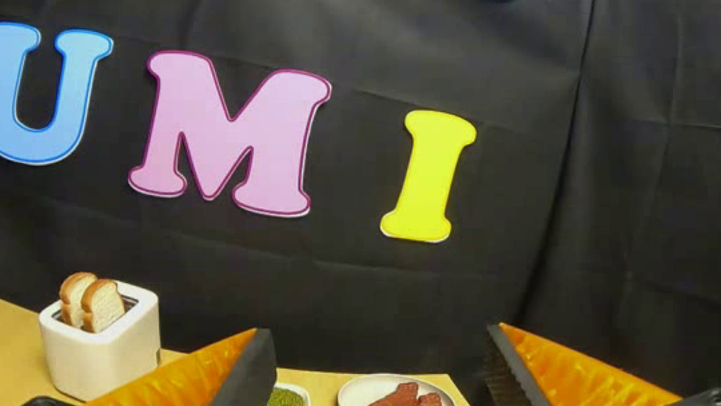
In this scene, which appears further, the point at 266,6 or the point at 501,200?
the point at 501,200

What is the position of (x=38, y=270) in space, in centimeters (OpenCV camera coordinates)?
(-69.5, 19.9, 73.2)

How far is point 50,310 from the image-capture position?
481mm

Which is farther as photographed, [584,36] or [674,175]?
[584,36]

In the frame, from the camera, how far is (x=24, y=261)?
71.9 centimetres

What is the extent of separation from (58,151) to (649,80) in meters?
1.270

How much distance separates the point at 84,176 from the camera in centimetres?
72.4

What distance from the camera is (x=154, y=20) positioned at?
2.279 feet

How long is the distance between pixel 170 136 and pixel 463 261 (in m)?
0.667

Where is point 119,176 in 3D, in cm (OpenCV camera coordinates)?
(-46.7, -4.1, 74.0)

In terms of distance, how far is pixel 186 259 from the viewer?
2.608 ft

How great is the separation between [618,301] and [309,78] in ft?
2.718

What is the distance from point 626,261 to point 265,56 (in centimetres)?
87.9

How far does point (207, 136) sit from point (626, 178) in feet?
2.866

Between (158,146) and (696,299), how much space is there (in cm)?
108.4

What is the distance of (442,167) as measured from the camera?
33.93 inches

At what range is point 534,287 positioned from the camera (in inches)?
37.31

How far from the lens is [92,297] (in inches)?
19.59

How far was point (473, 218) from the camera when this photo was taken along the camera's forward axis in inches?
35.35

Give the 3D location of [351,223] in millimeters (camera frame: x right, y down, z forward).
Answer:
(-17, 47, 844)
